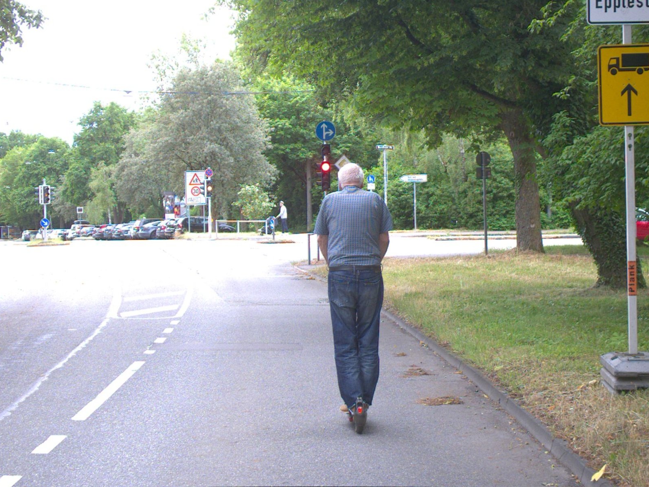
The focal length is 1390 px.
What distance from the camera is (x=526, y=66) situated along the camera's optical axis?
17923 mm

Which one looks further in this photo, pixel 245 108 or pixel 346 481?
pixel 245 108

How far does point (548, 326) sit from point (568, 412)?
7.01 m

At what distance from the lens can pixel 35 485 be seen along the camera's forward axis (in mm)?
7924

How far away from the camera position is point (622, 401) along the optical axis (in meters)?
9.87

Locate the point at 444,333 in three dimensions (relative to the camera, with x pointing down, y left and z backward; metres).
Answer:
(1.09, -1.46, -16.85)

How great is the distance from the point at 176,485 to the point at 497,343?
7.58 metres

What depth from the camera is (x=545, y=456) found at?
29.3ft

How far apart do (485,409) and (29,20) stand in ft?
50.1

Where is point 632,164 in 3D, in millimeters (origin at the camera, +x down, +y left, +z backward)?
(-822, -3218, -14549)

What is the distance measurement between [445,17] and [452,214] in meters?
50.0

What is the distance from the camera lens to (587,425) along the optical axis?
9070mm

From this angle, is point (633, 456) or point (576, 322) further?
point (576, 322)

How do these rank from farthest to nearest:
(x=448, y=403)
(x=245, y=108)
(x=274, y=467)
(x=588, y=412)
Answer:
(x=245, y=108) → (x=448, y=403) → (x=588, y=412) → (x=274, y=467)

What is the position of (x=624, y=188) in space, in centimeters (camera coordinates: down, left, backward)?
(-59, -324, -1507)

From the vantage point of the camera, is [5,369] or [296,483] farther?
[5,369]

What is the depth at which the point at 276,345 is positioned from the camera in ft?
55.6

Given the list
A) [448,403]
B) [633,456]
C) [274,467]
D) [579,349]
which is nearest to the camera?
[633,456]

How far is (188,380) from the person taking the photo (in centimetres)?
1317

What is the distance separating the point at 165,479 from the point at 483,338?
7899 millimetres

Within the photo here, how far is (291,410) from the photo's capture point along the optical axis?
434 inches

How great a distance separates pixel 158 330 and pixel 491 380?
733 centimetres

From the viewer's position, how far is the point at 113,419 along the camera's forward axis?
10.5 m
